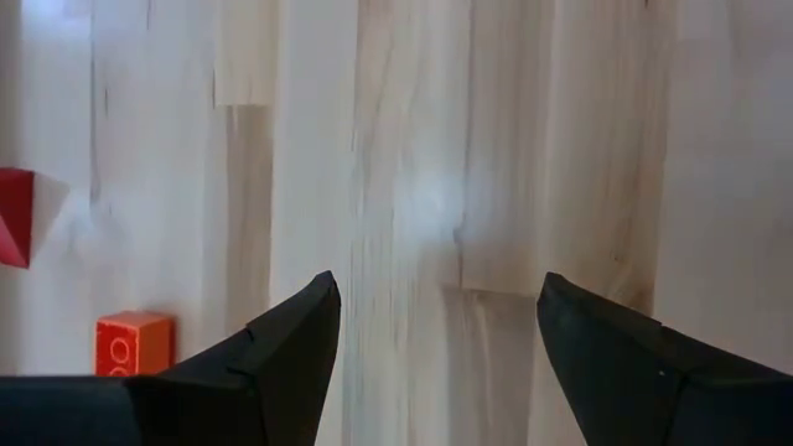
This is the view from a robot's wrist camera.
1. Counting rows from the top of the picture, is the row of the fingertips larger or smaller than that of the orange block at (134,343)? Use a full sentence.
The row number is smaller for the fingertips.
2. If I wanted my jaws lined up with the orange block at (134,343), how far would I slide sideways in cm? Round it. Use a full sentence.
The lateral move that lines the hand up with the orange block at (134,343) is 15 cm to the left.
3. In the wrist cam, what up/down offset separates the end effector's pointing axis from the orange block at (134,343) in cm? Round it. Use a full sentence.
The up/down offset of the orange block at (134,343) from the tool axis, in the gripper's own frame, is 7 cm down.
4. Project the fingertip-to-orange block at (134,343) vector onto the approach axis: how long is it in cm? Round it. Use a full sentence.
The gripper's remaining advance to be level with the orange block at (134,343) is 8 cm.
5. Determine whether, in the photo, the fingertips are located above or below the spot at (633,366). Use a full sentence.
The fingertips appear above the spot at (633,366) in the photo.
